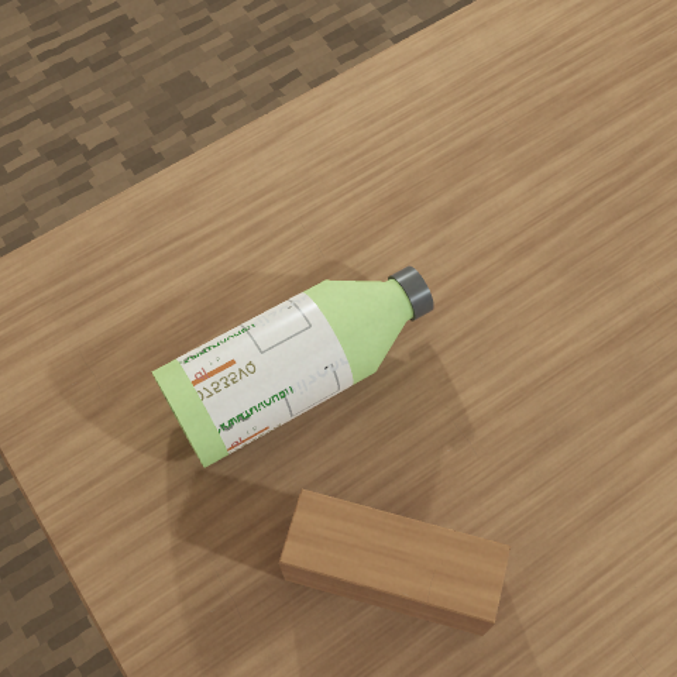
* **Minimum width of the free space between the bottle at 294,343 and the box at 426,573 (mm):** 43
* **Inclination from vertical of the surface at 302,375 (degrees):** 46
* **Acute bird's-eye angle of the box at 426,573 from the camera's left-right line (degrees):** 16
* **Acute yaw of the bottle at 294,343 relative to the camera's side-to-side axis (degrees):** 31
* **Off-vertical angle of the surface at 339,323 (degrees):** 76
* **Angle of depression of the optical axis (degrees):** 65
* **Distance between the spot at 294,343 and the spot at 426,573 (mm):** 139
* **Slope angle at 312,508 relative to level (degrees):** 0
